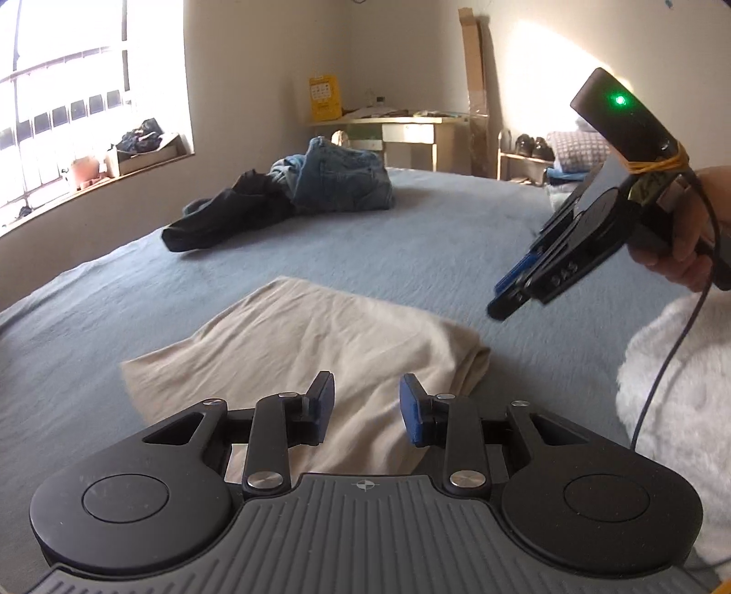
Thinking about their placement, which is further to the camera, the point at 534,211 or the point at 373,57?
the point at 373,57

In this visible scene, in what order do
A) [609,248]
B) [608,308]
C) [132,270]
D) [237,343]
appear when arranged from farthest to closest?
1. [132,270]
2. [608,308]
3. [237,343]
4. [609,248]

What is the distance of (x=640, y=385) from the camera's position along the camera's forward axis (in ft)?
0.65

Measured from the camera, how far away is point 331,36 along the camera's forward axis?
1.79 meters

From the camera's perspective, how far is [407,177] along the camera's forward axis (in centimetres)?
100.8

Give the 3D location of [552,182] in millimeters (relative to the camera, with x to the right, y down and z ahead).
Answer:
(407, -260, 646)

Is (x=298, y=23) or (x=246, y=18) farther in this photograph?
(x=298, y=23)

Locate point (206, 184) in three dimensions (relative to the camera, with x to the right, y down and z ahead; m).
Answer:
(-0.802, -0.580, 1.502)

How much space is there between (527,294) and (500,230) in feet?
1.26

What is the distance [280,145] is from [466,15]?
1342 millimetres

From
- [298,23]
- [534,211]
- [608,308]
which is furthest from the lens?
[298,23]

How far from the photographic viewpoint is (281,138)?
1.78m

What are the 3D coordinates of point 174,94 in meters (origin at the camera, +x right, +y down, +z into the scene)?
(-0.986, -1.054, 1.308)

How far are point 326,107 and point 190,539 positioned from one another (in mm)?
2063

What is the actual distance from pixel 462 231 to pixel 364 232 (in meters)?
0.17

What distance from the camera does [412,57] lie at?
173.3 cm

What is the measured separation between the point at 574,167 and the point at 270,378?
696mm

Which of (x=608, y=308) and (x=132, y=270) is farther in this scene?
(x=132, y=270)

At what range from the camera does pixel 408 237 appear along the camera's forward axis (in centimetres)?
56.8

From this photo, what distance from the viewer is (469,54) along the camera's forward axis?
1490mm

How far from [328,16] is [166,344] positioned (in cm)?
238.3

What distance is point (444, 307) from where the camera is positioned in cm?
37.8

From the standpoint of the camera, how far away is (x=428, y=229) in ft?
1.96
